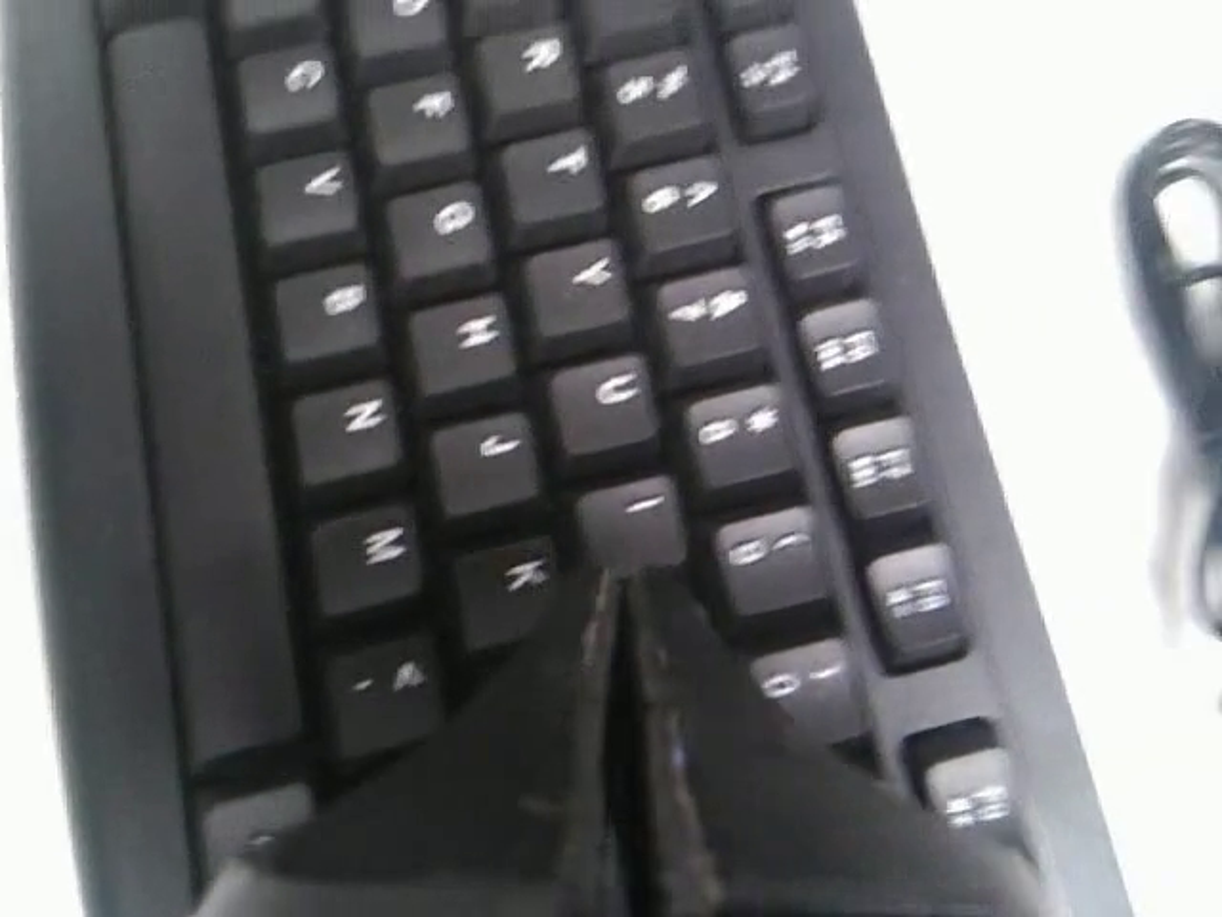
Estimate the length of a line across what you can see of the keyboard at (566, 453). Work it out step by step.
True size ≈ 14.3 cm
Opposite edges: (47, 458), (986, 449)
Size in pixels = sqrt((986 - 47)^2 + (458 - 449)^2) = 939 px
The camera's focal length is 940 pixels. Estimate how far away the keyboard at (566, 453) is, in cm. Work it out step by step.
Distance from the camera = focal length * true size / size in pixels = 940 * 14.3 / 939 = 14.3 cm
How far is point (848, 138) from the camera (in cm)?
15.5
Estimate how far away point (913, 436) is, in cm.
14.3
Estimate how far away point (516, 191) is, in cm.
14.9
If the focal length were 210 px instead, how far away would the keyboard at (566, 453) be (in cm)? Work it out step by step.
Distance from the camera = focal length * true size / size in pixels = 210 * 14.3 / 939 = 3.2 cm
